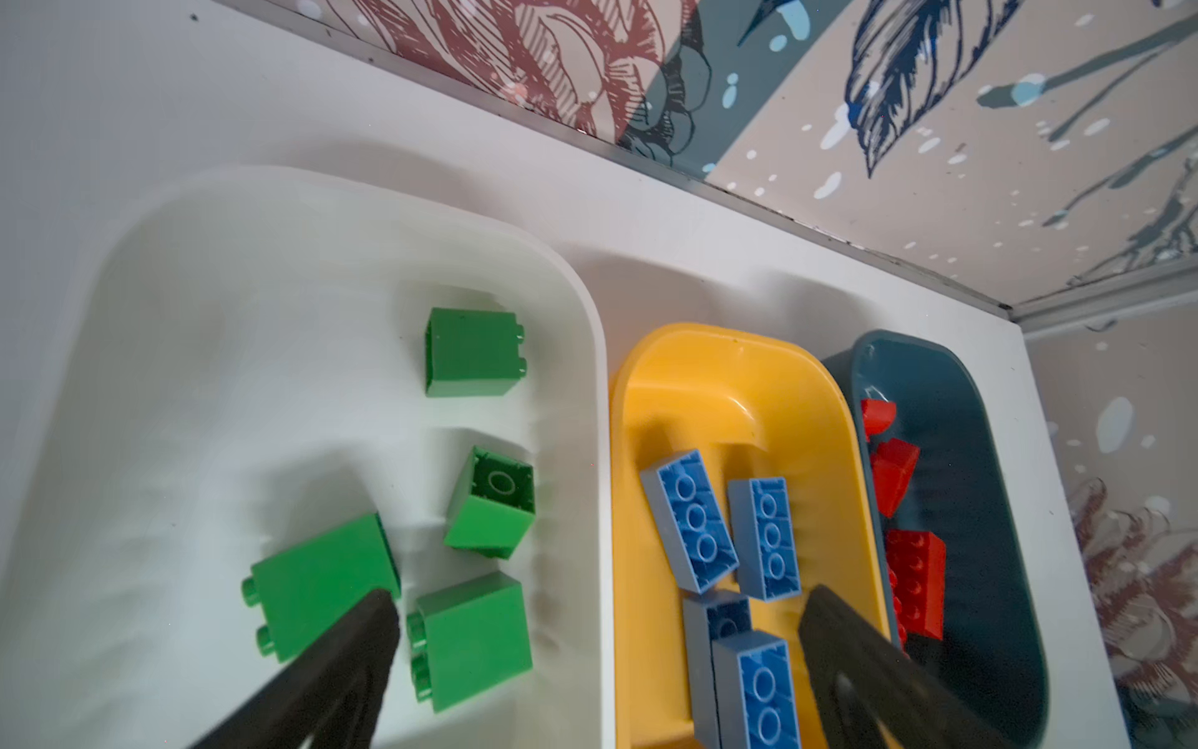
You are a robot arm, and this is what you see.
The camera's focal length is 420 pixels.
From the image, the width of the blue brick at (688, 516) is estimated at 3.8 cm.
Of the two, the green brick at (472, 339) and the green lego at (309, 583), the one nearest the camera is the green lego.
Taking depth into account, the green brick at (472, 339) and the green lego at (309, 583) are 10.3 cm apart.
